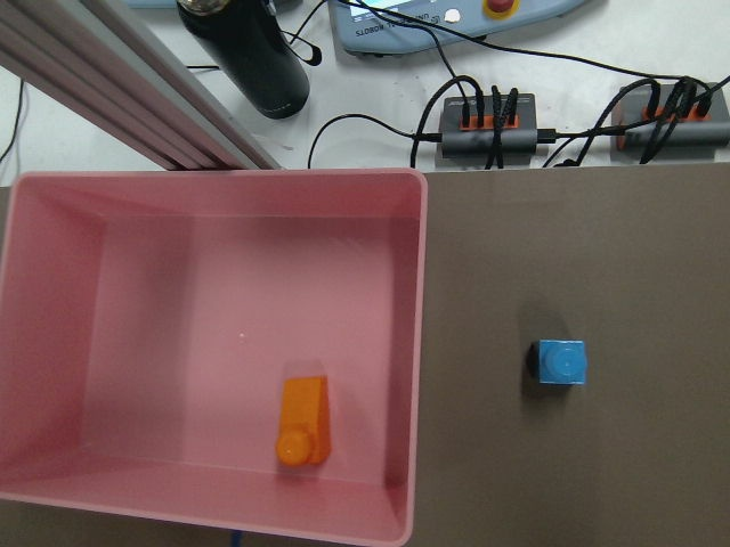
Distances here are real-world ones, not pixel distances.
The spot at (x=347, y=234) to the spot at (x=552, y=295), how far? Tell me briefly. Close to 0.178 metres.
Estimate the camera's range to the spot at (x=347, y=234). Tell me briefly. 0.458 metres or so.
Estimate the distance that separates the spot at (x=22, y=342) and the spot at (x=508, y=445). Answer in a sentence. The distance is about 0.392 metres.
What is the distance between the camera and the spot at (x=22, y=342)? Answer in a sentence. Its depth is about 0.417 metres.
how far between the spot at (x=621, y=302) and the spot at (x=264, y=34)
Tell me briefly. Estimated: 0.380 metres.
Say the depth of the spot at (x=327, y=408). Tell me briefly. Depth: 0.433 metres.
